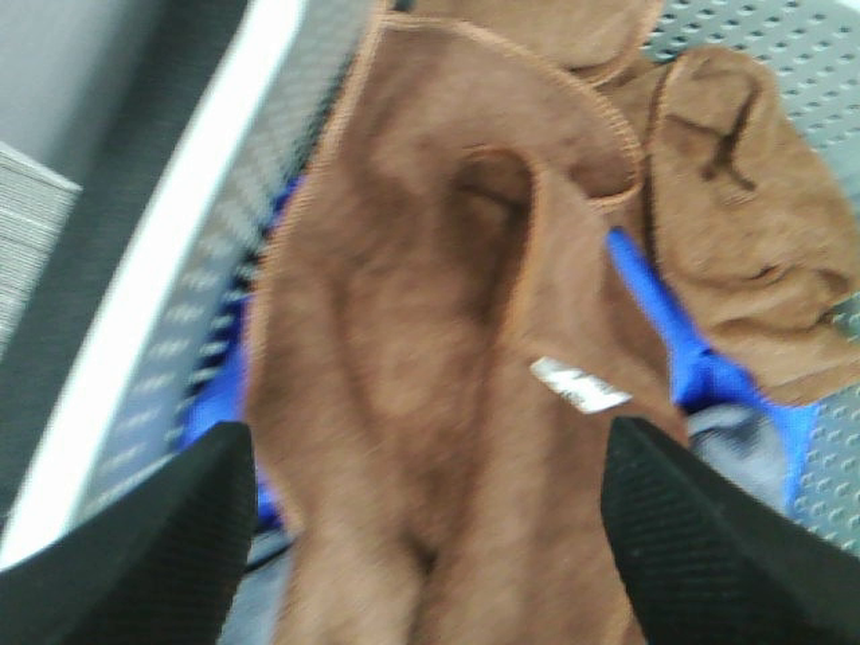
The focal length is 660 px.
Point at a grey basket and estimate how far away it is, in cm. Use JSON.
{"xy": [190, 297], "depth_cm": 18.4}
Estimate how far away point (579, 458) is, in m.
0.23
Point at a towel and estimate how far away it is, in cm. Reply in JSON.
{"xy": [430, 269], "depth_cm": 23.0}
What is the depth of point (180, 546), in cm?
8.7
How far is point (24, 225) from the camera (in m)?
0.94
